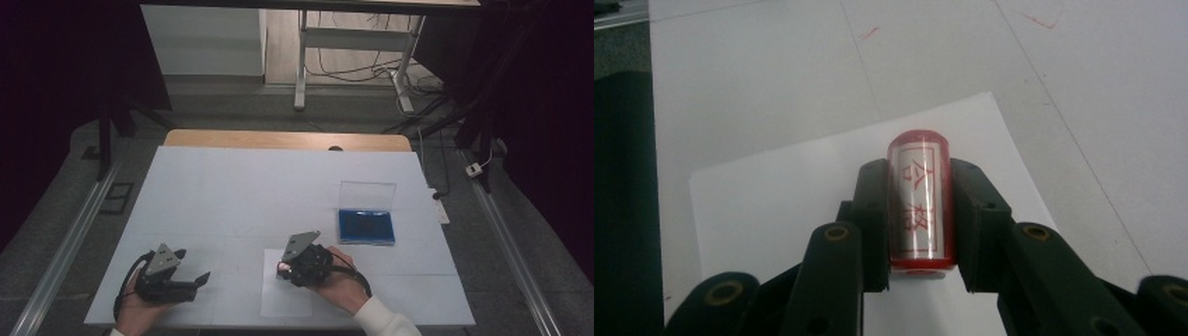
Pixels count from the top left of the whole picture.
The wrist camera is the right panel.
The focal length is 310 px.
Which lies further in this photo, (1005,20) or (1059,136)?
(1005,20)

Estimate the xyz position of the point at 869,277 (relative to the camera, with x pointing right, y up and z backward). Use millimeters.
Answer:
(-5, -28, -78)

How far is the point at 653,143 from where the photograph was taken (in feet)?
0.542

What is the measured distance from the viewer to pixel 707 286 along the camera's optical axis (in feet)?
0.192

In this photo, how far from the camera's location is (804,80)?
0.530ft

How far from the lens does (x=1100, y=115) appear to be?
0.160 m

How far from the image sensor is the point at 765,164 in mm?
143

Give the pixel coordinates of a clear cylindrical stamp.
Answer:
[921, 203]

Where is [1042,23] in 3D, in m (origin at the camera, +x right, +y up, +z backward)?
(0.092, 0.088, -0.182)

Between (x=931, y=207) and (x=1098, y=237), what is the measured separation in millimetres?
98

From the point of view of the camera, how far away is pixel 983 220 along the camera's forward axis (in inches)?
2.94

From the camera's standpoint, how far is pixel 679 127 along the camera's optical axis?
0.149 meters

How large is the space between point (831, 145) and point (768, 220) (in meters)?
0.045

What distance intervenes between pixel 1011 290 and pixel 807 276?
0.155ft

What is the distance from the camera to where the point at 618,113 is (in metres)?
0.183

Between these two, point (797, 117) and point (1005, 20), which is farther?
point (1005, 20)

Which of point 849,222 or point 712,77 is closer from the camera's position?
point 849,222

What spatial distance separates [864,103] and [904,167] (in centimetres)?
7.4
